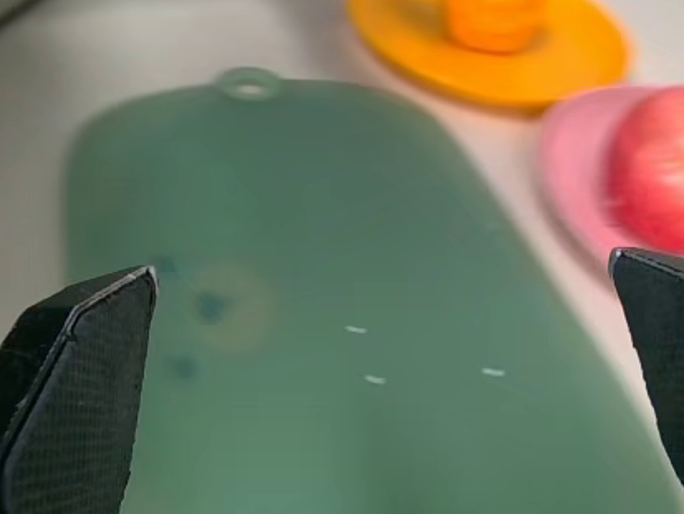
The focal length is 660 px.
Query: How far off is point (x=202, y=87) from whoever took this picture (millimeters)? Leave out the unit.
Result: 365
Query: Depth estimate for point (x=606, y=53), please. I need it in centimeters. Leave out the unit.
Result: 43.9
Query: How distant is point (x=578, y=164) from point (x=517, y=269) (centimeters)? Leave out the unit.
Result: 9.4
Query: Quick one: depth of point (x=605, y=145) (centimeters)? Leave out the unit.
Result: 37.8
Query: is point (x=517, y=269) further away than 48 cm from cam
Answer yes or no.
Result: no
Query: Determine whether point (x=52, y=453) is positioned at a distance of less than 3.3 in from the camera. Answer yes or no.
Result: yes
